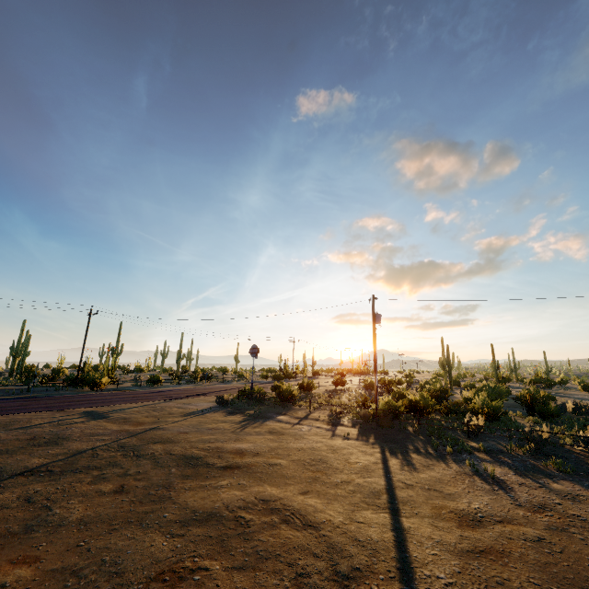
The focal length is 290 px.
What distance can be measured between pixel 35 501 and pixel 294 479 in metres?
6.60

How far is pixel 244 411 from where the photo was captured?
20000mm

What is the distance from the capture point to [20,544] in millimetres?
5648

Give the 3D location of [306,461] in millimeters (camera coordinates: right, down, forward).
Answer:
(417, 6057, 10680)

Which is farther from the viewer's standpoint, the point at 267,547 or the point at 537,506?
the point at 537,506

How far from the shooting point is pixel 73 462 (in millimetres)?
9781

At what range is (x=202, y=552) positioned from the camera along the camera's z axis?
18.1 ft

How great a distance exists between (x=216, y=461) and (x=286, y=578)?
19.6ft

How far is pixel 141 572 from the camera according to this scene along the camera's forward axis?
16.2ft

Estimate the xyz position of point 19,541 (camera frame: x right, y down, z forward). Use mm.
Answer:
(-5342, 4805, 5727)

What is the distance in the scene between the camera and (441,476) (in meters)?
9.86

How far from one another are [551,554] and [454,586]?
106 inches

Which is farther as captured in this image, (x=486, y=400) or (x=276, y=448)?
(x=486, y=400)

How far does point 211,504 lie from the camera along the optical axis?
7.23 m

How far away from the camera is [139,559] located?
524 centimetres

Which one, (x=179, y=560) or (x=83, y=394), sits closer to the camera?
(x=179, y=560)

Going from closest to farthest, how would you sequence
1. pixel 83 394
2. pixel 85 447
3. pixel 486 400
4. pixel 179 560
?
1. pixel 179 560
2. pixel 85 447
3. pixel 486 400
4. pixel 83 394

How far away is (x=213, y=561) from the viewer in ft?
17.3

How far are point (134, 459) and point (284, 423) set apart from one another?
28.2ft

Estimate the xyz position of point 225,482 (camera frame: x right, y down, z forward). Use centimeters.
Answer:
(-202, 548, 858)

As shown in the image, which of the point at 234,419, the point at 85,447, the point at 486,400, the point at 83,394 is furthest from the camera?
the point at 83,394

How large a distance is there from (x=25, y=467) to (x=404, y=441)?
14666 millimetres

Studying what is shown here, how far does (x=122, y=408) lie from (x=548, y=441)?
23900mm
